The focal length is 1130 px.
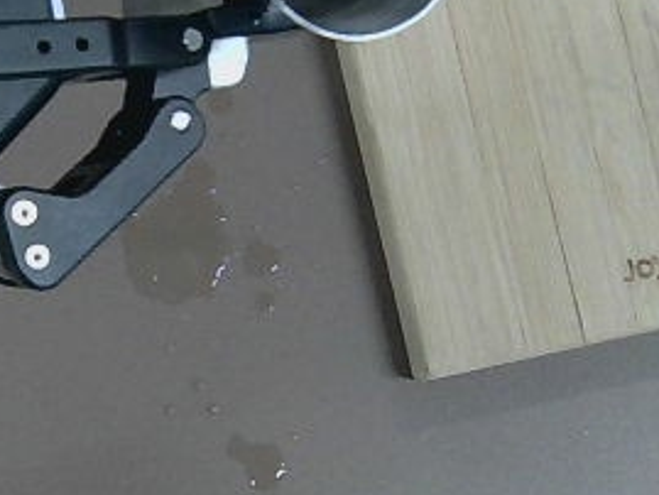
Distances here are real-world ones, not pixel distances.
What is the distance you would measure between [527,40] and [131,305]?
0.19 m

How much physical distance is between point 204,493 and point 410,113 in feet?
0.55

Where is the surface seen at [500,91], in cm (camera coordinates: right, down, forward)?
(6.5, -5.9, 46.2)

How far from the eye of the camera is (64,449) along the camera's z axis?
417 mm

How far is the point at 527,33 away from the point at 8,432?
25.4 centimetres

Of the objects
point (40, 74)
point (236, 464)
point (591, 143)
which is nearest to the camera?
point (40, 74)

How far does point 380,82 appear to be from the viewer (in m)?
0.45

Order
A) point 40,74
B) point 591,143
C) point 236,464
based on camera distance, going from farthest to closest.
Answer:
point 591,143 > point 236,464 > point 40,74

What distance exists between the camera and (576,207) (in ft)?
1.51

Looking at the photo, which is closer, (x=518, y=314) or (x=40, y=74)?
(x=40, y=74)

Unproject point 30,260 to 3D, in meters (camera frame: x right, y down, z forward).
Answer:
(-0.065, 0.003, 0.242)

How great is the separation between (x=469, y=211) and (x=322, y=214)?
5.6 centimetres

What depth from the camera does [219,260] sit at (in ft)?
1.46

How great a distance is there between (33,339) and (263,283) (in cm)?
9.2

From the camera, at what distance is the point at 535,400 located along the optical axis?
46.2 cm

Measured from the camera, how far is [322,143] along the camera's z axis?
461mm

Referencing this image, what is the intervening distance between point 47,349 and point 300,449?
0.10 m

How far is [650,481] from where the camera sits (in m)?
0.47

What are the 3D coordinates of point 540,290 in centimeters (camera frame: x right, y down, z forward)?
(8.0, 1.7, 45.2)

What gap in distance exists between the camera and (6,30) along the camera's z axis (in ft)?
0.77

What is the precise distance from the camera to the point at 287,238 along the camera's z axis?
0.45m

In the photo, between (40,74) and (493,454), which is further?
(493,454)
